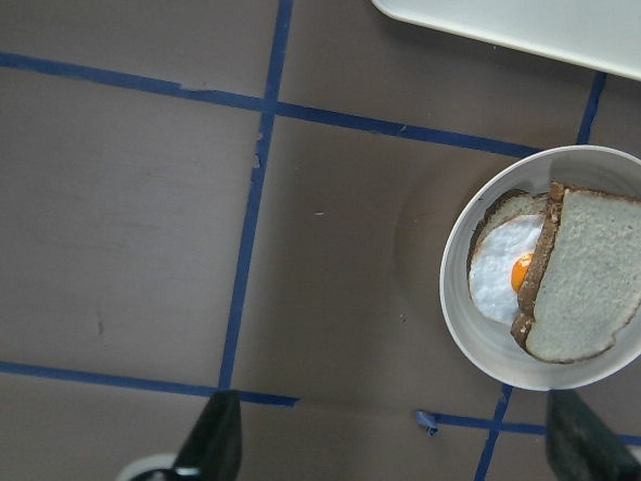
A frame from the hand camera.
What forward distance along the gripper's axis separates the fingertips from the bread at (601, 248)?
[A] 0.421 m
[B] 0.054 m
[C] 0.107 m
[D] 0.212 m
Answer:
D
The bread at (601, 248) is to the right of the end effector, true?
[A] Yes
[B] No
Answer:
A
